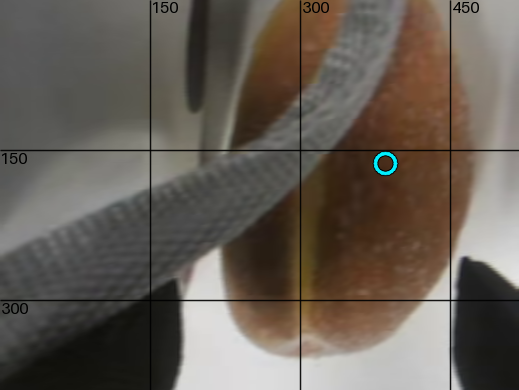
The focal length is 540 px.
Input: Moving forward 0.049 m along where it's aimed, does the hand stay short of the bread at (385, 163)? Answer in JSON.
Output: {"estimate": false}
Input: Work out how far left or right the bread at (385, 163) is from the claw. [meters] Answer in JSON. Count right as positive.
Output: {"right_m": 0.018}
